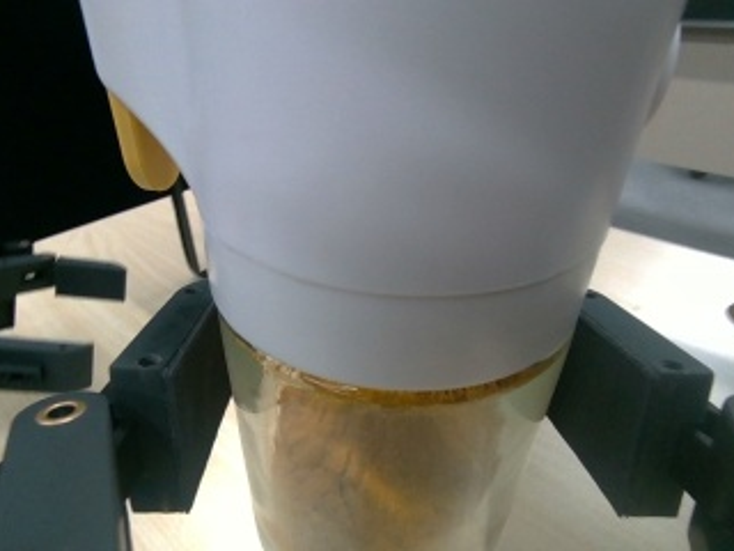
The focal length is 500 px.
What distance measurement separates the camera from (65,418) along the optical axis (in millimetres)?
64

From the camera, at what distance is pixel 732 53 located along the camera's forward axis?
4.025 feet

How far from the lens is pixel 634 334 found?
0.08m

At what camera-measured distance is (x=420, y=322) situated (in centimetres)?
6.2

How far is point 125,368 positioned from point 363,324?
0.04 meters

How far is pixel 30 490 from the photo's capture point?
5.3 cm

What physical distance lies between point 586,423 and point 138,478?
7.4cm

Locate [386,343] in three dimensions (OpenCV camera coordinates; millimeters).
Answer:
(2, 9, 63)

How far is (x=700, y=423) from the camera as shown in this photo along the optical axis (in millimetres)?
74

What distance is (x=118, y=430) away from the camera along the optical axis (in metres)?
0.07

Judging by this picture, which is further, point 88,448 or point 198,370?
point 198,370

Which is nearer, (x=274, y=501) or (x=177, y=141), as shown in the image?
(x=177, y=141)

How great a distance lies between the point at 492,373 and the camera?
0.225 ft

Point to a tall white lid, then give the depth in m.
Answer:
(391, 173), 0.053 m

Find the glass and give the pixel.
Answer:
(391, 460)

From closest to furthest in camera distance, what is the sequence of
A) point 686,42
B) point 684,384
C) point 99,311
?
point 684,384
point 99,311
point 686,42

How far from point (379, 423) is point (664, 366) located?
0.04 metres

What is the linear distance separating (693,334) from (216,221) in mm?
336

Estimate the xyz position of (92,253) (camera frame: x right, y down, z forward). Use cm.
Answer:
(-24.4, -1.9, 42.7)
